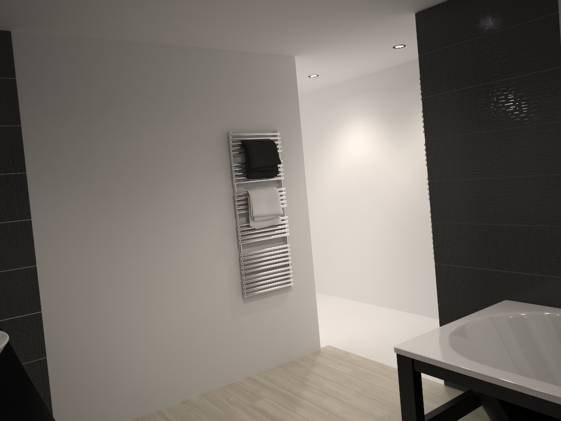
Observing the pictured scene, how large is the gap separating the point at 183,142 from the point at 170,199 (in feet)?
1.39

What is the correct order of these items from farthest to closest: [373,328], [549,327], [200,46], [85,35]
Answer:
[373,328], [200,46], [85,35], [549,327]

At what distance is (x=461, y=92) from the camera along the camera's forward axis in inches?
118

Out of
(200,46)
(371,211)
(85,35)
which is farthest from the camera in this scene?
(371,211)

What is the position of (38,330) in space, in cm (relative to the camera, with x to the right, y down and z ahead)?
(-145, 81, 291)

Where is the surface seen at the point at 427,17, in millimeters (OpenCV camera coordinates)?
(951, -1150, 3152)

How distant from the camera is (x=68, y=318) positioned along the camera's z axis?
3017mm

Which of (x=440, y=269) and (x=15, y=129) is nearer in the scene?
(x=15, y=129)

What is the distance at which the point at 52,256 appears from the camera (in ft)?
9.75

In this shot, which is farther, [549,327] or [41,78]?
[41,78]

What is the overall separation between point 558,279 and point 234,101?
8.12 feet

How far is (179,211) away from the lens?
3465 mm

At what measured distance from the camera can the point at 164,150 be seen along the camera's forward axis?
3.41 metres

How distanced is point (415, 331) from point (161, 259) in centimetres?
248

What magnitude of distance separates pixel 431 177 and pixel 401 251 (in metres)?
1.96

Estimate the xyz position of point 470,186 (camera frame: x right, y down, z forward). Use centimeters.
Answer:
(118, -5, 301)

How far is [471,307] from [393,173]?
7.11 feet

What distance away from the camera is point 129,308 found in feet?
10.6

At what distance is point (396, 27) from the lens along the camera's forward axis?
3538mm

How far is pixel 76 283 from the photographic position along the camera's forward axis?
3.05 m

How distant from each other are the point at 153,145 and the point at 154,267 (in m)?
0.84

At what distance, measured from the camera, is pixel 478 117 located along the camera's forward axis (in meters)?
2.93

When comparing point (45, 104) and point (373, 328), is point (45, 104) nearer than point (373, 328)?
Yes
